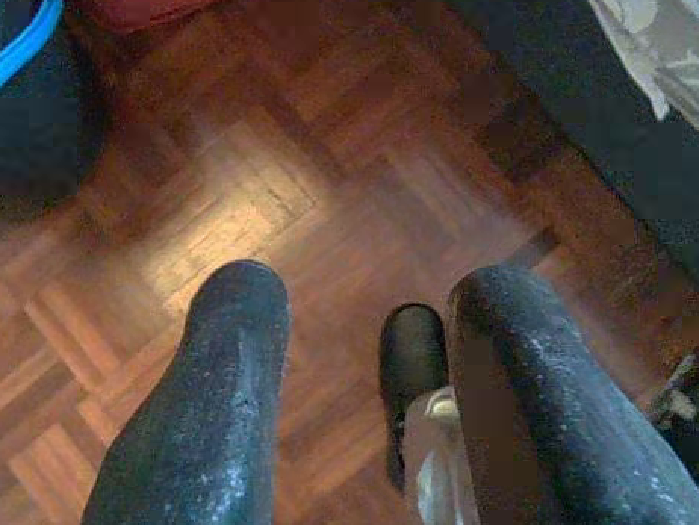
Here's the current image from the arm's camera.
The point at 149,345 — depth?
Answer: Approximately 66.6 cm
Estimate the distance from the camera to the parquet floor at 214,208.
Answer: Approximately 66.7 cm
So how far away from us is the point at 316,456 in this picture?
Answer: Approximately 65.5 cm
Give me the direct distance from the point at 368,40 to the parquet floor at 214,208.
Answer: Approximately 24.9 cm
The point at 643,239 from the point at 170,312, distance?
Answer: Approximately 51.4 cm
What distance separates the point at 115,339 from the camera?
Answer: Approximately 66.7 cm
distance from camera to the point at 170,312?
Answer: Approximately 66.6 cm
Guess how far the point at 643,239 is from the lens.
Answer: Approximately 65.3 cm
